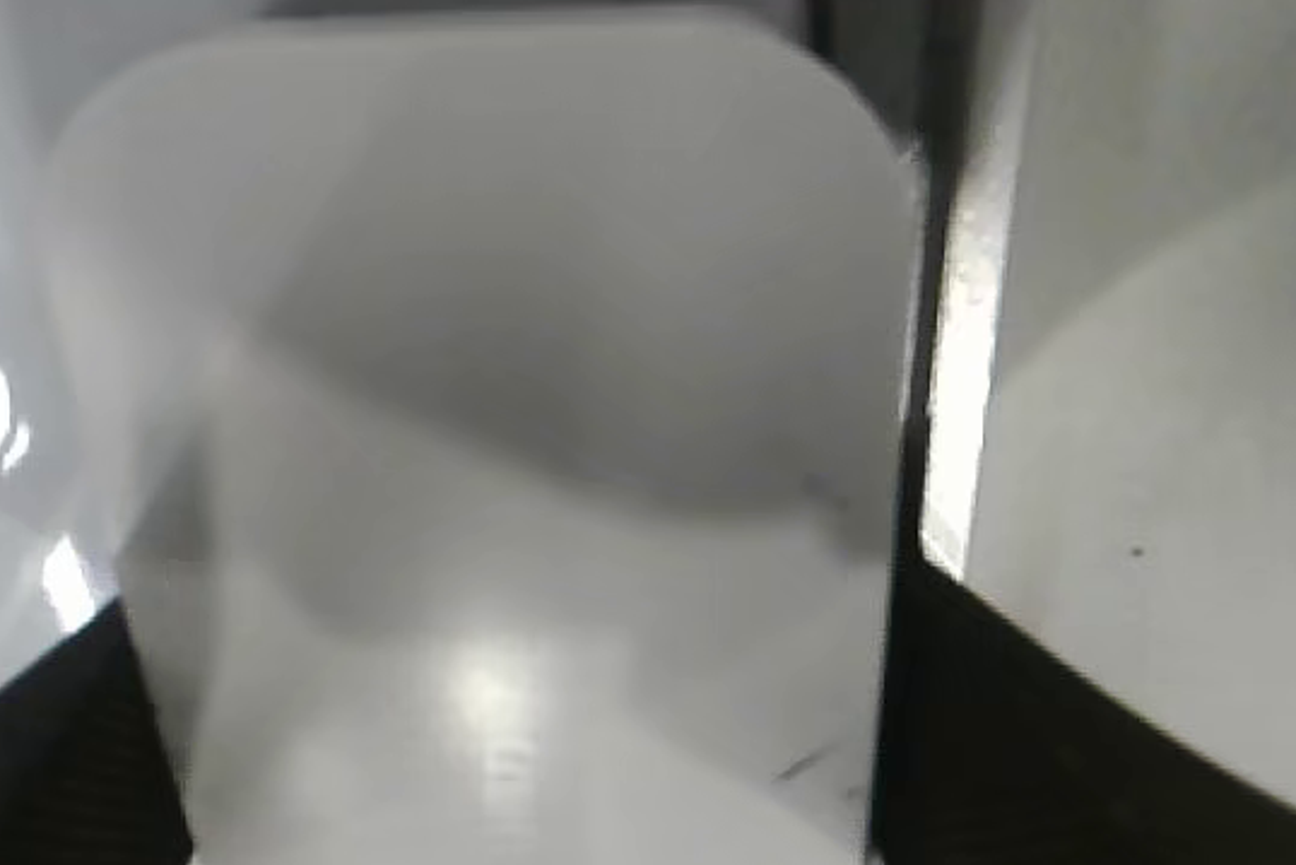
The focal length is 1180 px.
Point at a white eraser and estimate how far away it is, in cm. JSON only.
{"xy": [519, 338], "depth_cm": 8.9}
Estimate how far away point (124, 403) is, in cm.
9.2
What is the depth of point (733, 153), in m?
0.083
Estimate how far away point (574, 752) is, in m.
0.102
